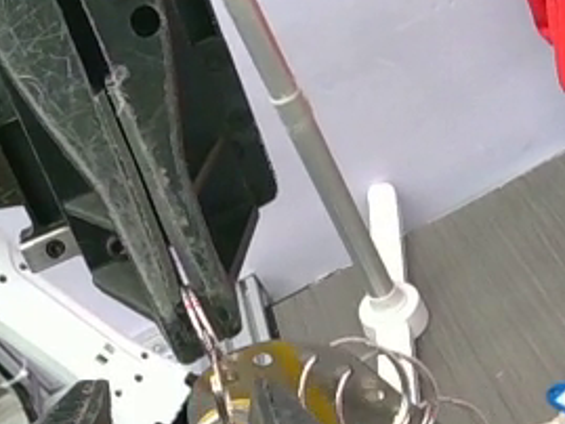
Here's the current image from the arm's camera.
Which lies at a shorter distance from the camera: the surface at <246, 166> or the surface at <471, 397>? The surface at <246, 166>
Work out how far the surface at <435, 297> is from the camera's viewpoint. A rough figure will do. Roughly 31 inches
what's the gap in depth from the surface at <196, 118> to the surface at <505, 338>
A rough figure will do. Roughly 18 inches
Work out how far the surface at <343, 265> is from the surface at <471, 397>. A rough figure will do. Roughly 11 inches
Which object, the surface at <343, 265> or the surface at <482, 416>, has more distance to the camera? The surface at <343, 265>
I want to know how far the surface at <435, 297> is from the surface at <246, 166>. A rough figure will do. Roughly 22 inches
In three-dimensional space, how far apart are the surface at <482, 416> and the surface at <505, 338>? A rough figure will do. Roughly 3 inches
